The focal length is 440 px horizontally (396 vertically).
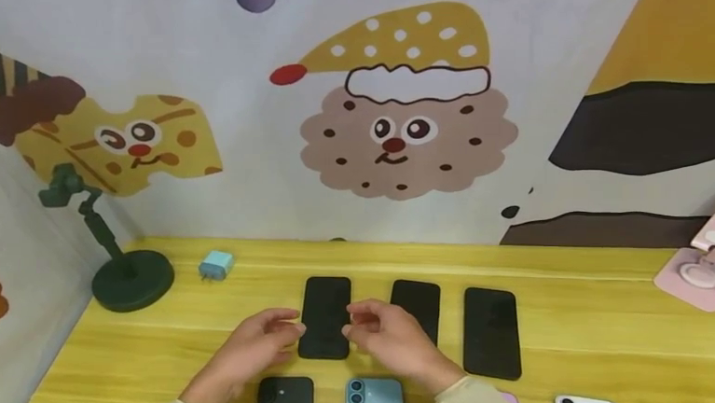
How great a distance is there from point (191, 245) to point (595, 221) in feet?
2.217

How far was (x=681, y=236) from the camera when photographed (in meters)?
0.744

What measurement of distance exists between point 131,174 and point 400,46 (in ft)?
1.371

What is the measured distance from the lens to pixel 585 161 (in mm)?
618

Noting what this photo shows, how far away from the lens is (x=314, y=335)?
893 mm

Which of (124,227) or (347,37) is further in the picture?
(124,227)

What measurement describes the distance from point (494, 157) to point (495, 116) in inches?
2.74

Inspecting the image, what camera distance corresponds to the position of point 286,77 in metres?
0.488

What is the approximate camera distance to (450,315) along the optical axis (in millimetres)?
645

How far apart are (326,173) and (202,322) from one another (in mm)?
311

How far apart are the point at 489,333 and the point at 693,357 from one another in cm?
31.3

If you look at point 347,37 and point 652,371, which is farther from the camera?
point 652,371

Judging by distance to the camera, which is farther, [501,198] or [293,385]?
[501,198]

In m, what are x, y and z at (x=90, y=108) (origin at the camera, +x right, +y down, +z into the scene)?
(-0.323, -0.125, 0.506)

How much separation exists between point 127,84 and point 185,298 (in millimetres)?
363

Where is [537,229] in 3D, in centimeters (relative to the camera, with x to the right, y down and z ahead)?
(29.1, 5.1, 74.0)

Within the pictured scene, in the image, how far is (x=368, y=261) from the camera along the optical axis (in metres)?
0.721

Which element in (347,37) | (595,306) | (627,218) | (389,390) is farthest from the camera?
(627,218)

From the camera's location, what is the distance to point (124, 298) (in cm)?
65.1

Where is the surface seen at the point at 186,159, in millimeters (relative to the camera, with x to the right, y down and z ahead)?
(-241, -65, 599)

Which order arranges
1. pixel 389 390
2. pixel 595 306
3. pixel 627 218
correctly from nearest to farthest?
pixel 389 390 → pixel 595 306 → pixel 627 218

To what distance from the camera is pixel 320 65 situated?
1.569 ft

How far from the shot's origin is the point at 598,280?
69.6 cm
